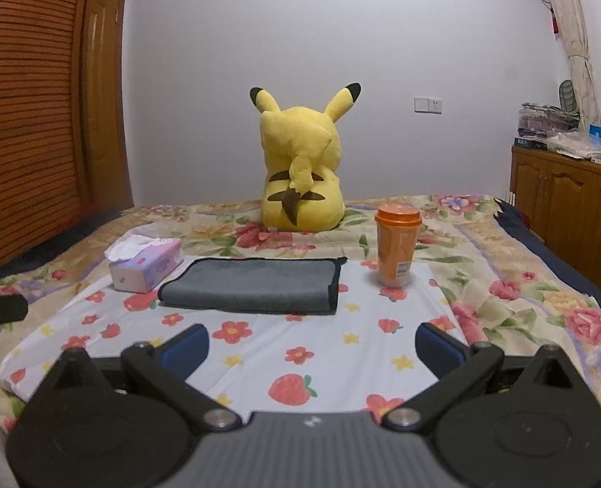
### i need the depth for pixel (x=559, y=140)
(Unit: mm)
roughly 1138 mm

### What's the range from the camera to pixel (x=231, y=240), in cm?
roughly 83.6 cm

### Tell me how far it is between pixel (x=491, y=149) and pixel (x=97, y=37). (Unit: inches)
roughly 103.7 in

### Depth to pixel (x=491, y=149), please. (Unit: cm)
roughly 163.7 cm

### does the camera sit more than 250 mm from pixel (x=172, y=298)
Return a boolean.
true

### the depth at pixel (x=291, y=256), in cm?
roughly 73.6 cm

